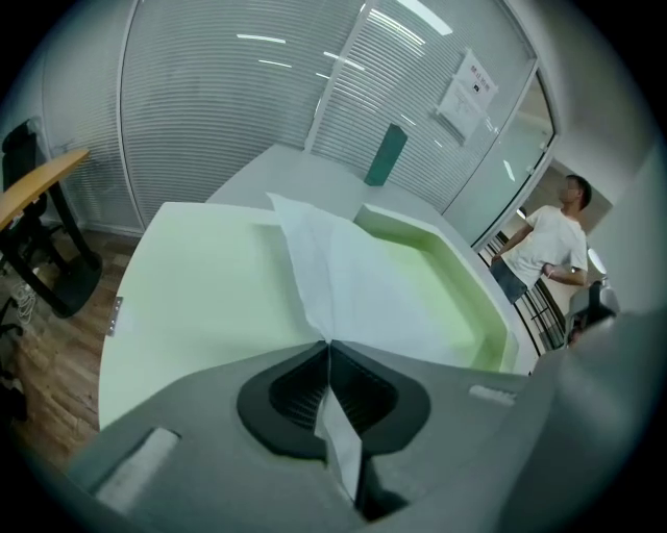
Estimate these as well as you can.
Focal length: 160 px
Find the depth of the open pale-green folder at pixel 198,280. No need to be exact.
~0.13 m

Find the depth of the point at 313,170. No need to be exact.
~0.50 m

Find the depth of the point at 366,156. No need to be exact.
~0.74 m

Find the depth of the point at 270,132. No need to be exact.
~0.59 m

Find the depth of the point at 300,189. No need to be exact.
~0.35 m

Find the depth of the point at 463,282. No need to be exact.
~0.26 m

